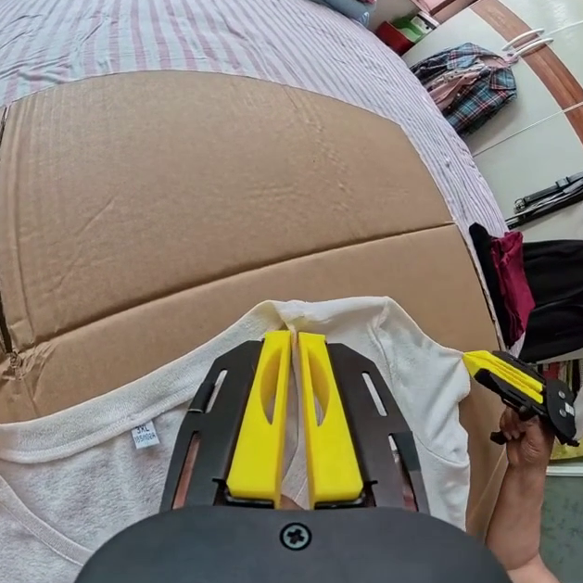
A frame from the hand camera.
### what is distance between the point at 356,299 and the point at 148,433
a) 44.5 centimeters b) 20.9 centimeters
b

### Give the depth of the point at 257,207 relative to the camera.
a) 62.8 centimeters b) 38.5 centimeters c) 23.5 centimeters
c

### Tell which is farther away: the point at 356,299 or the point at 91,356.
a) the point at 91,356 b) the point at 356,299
b

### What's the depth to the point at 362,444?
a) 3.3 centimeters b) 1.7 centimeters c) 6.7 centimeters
c

